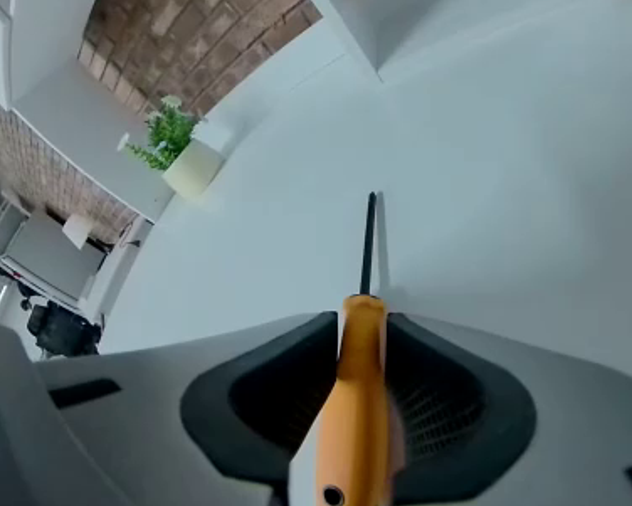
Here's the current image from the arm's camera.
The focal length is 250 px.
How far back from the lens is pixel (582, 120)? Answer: Close to 8.1 cm.
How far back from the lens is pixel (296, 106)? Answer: Close to 37.4 cm.
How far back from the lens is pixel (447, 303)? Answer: Close to 11.0 cm.
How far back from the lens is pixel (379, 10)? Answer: Close to 29.4 cm.
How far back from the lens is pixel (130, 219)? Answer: Close to 144.6 cm.
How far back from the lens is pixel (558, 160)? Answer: Close to 8.8 cm.
